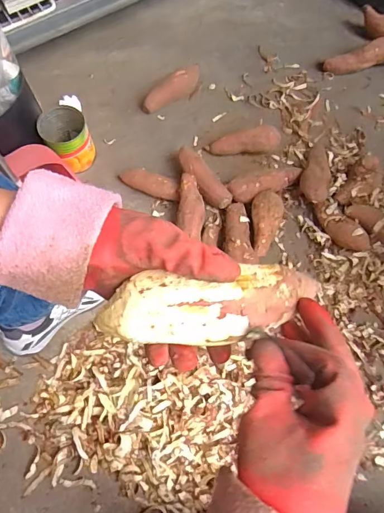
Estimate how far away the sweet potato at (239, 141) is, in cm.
90.9
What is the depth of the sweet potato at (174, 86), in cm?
94.5
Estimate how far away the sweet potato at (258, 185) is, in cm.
86.6
